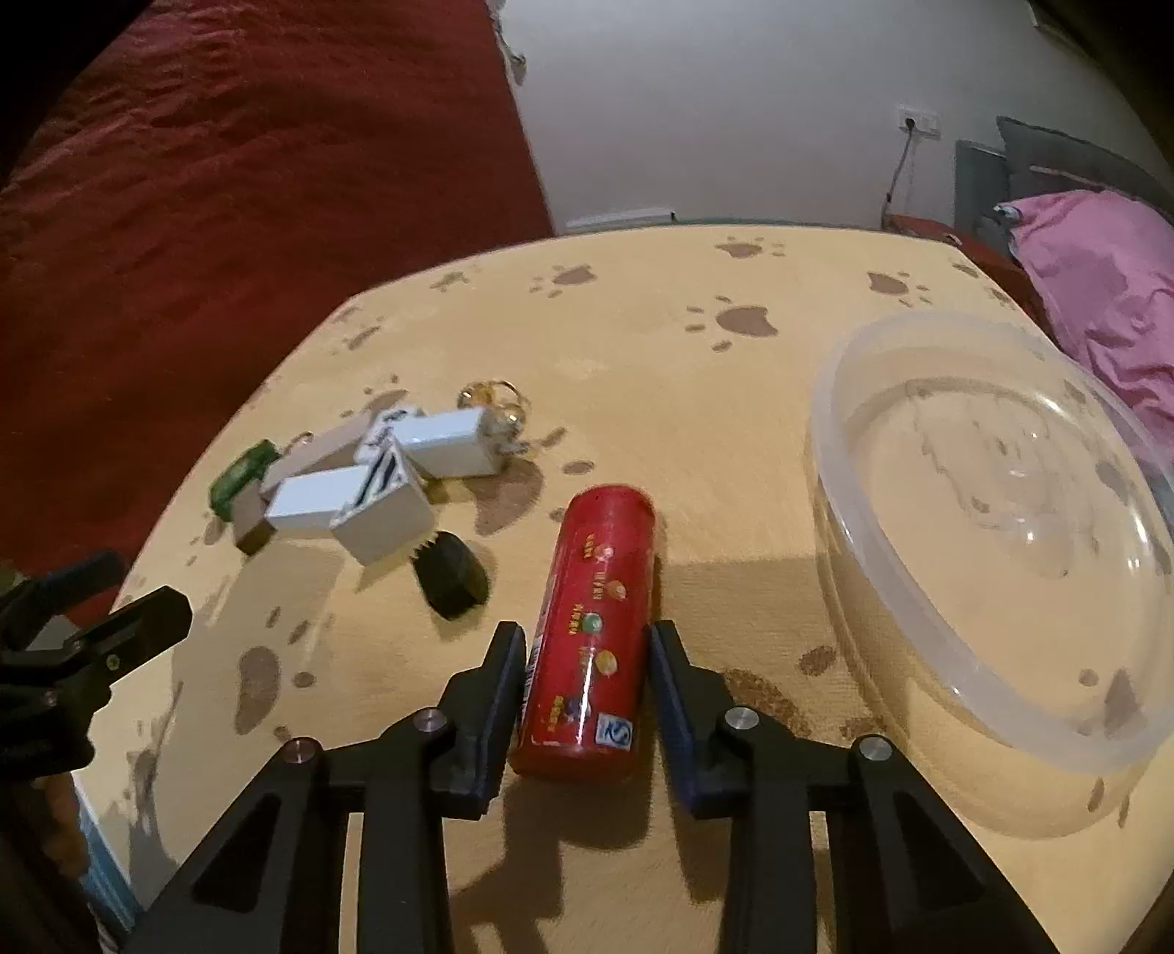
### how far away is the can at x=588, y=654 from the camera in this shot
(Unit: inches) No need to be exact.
4

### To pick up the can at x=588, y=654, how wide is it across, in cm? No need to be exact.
3

